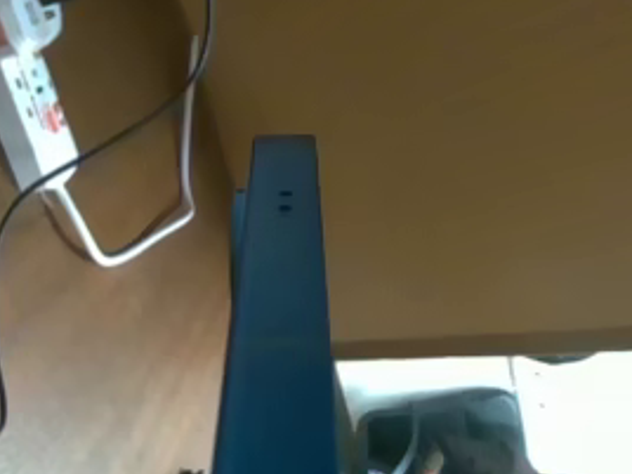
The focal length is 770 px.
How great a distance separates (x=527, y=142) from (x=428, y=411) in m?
2.124

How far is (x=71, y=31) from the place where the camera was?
677 millimetres

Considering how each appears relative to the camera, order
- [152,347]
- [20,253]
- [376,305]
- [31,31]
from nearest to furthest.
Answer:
1. [31,31]
2. [20,253]
3. [152,347]
4. [376,305]

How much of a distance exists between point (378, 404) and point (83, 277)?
7.916 ft

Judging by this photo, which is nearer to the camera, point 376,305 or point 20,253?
point 20,253

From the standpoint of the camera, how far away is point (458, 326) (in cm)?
101.1

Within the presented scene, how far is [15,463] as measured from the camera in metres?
0.530

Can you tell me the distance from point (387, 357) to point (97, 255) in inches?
20.04

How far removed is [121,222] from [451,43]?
16.19 inches

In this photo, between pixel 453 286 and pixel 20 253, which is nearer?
pixel 20 253

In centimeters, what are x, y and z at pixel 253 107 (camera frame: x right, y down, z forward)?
(-7.8, -15.8, 94.1)

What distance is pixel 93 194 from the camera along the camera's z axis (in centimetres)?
67.5

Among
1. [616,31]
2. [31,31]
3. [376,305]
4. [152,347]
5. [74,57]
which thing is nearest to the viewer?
[31,31]

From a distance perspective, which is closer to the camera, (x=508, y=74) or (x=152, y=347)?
(x=152, y=347)

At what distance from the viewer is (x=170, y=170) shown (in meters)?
0.828

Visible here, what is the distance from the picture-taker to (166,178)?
0.819 meters

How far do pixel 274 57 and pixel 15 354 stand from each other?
49.8cm

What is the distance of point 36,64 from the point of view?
1.878 feet

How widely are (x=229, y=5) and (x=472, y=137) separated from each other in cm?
32.1

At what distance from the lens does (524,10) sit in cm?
82.0

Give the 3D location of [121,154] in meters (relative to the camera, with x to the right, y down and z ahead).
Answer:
(-0.187, -0.079, 0.731)

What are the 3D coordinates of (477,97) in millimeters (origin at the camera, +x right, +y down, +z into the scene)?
(181, -156, 871)

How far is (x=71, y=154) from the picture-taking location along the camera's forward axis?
0.609 m
